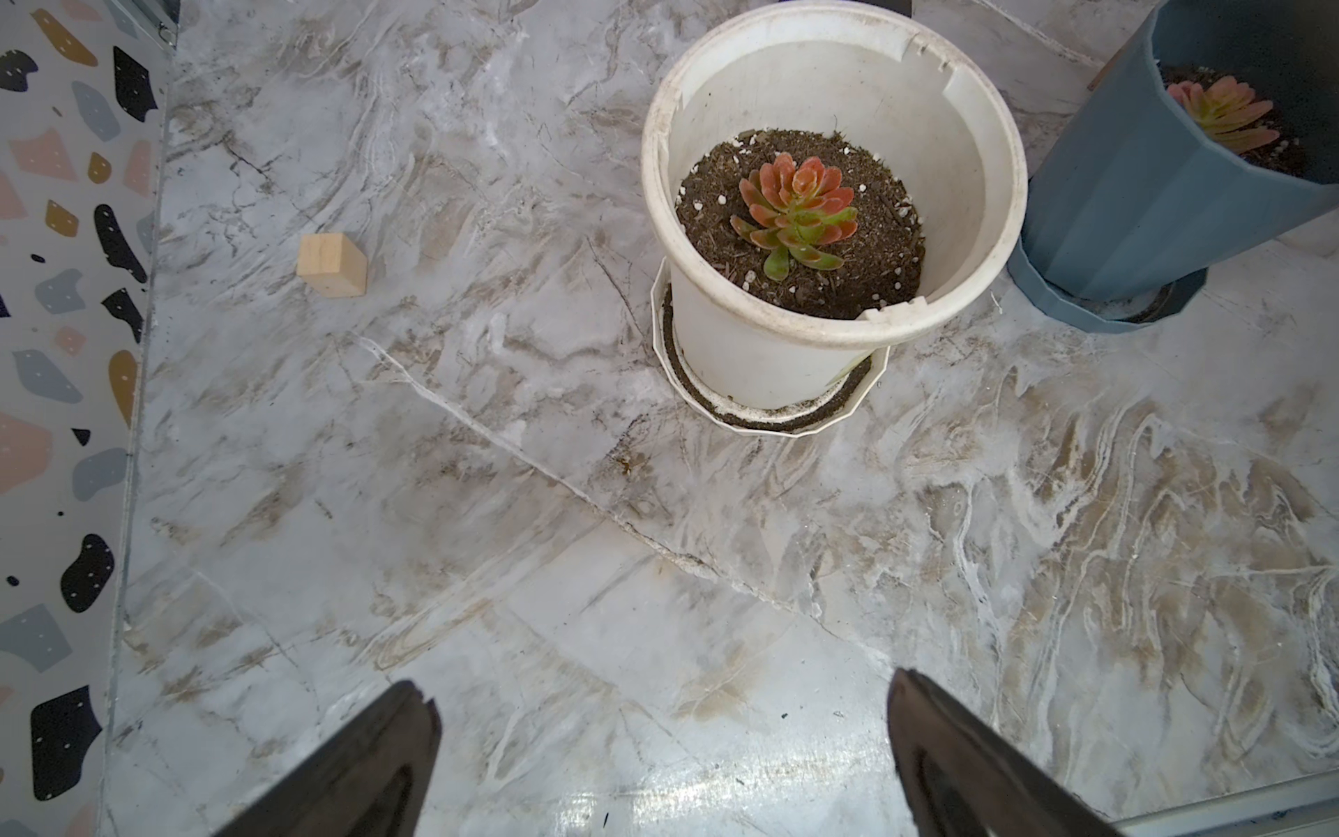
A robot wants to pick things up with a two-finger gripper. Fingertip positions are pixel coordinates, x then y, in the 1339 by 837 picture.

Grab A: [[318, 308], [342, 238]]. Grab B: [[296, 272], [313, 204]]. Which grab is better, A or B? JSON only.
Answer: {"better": "A", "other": "misses"}

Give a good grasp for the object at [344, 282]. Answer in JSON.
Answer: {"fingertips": [[294, 268], [389, 275]]}

